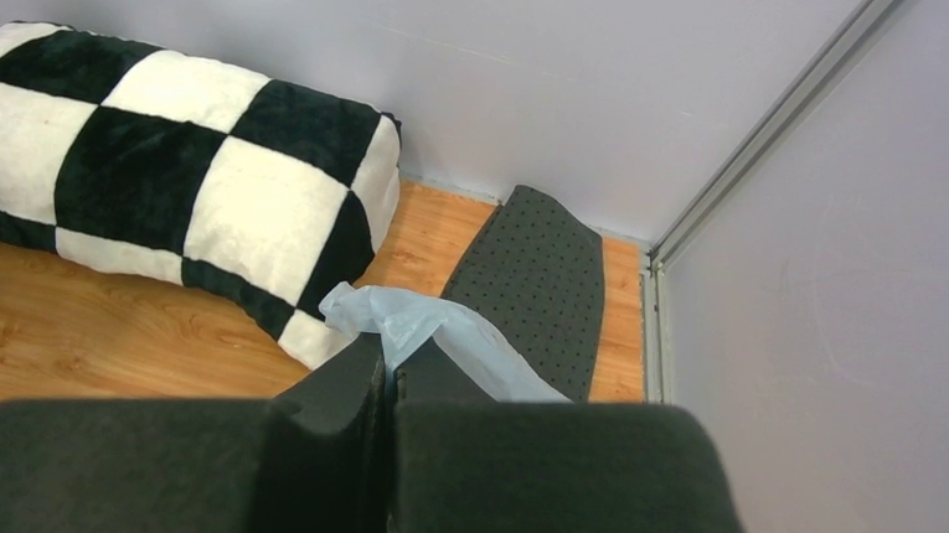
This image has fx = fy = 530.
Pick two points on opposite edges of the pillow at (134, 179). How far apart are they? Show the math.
True size ~ 27.9 cm
Opposite edges: (103, 270), (178, 54)
Size in pixels = sqrt((178 - 103)**2 + (270 - 54)**2) = 229 px
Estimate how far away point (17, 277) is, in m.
0.67
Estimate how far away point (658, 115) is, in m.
0.71
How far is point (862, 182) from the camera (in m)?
0.52
